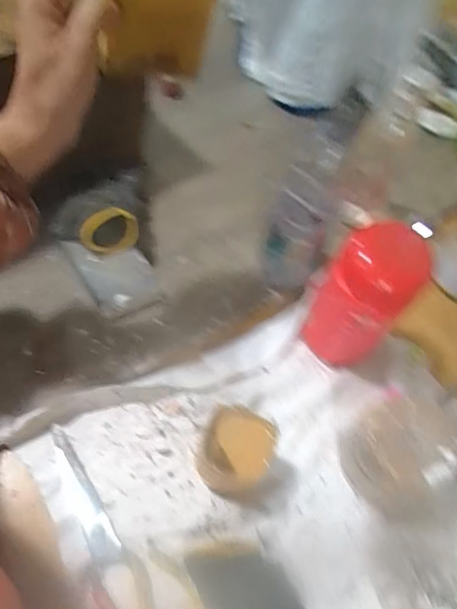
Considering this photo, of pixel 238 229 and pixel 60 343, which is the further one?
pixel 238 229

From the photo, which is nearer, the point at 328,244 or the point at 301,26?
the point at 328,244

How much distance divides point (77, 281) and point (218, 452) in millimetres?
260

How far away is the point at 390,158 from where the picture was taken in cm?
60.7

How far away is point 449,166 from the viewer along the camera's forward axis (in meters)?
0.688

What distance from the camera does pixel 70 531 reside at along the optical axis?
1.219 ft

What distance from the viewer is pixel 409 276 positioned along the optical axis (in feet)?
1.451

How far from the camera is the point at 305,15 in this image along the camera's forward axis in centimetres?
65.5

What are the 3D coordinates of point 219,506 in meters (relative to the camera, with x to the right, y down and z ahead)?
(-0.009, 0.189, 0.408)

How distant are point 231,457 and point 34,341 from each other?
0.240 metres

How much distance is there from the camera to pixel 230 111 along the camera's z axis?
753mm

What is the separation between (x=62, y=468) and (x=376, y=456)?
0.910 feet

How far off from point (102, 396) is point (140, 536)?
0.457ft

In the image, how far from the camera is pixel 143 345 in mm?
496

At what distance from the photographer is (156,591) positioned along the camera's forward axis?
354 mm

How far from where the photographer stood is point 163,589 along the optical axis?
13.99 inches

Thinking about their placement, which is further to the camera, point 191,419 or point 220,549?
point 191,419

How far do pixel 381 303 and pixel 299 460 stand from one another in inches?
6.51

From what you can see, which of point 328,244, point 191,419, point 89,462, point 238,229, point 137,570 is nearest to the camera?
point 137,570

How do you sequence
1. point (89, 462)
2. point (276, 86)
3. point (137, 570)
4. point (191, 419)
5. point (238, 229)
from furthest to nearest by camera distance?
point (276, 86) > point (238, 229) > point (191, 419) > point (89, 462) > point (137, 570)

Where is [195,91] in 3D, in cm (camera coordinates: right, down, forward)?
(-5.9, -30.2, 78.1)

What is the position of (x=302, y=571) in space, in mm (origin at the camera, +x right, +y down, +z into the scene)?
(64, 238, 386)

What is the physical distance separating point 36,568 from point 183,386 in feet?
0.715
